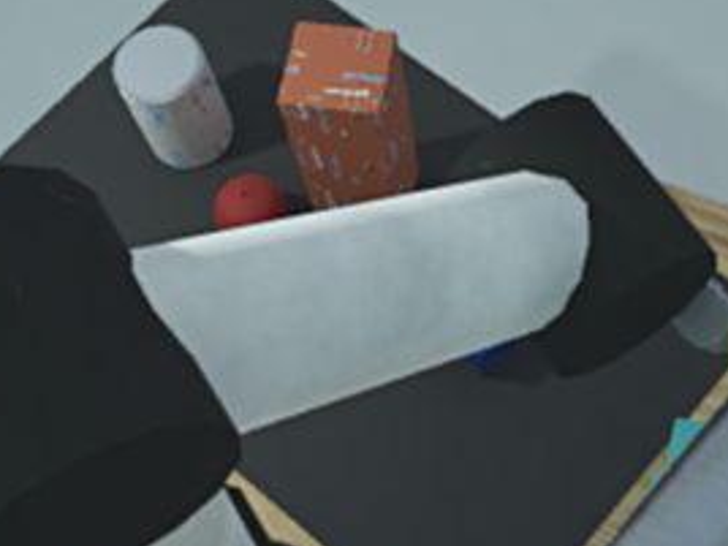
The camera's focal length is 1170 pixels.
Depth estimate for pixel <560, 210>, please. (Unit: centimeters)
Approximately 55.3 cm.
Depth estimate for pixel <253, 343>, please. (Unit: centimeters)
Approximately 42.5 cm.
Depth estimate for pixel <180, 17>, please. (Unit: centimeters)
Approximately 112.8 cm.
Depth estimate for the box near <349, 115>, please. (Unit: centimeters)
Approximately 83.6 cm.
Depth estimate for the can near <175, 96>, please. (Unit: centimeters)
Approximately 96.1 cm.
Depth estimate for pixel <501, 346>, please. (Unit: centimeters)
Approximately 91.9 cm.
